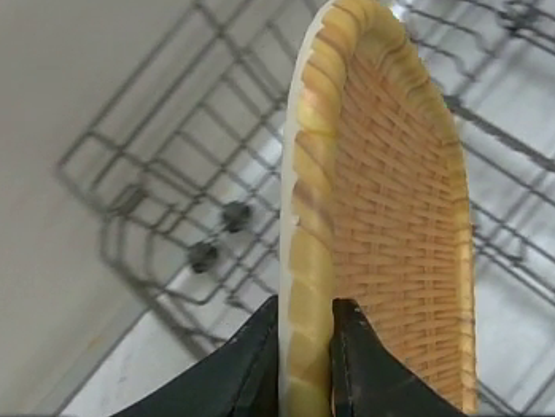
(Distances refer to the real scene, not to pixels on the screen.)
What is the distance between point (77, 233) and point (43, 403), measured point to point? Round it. 22cm
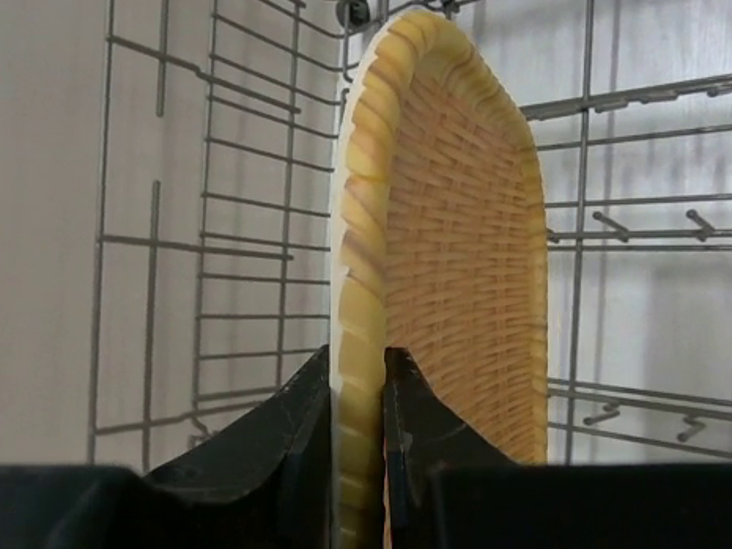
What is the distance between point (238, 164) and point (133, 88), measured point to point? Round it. 9cm
